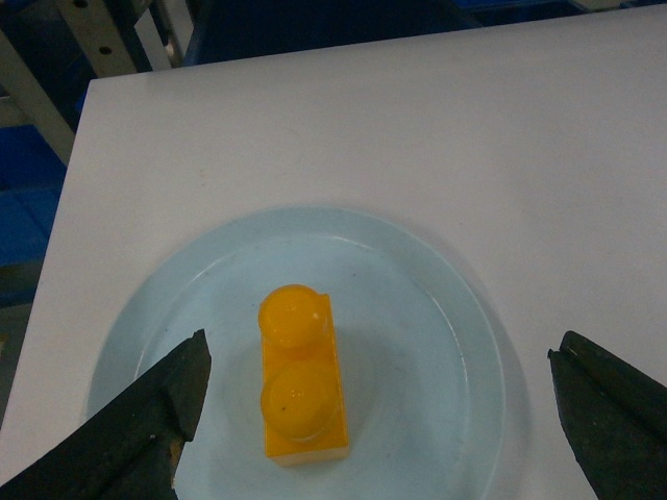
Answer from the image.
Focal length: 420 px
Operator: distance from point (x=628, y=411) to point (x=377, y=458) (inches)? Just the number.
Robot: 4.8
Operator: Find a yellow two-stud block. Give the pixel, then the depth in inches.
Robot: (x=300, y=381), 5.6 inches
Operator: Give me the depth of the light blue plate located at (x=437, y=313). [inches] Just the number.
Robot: 8.4
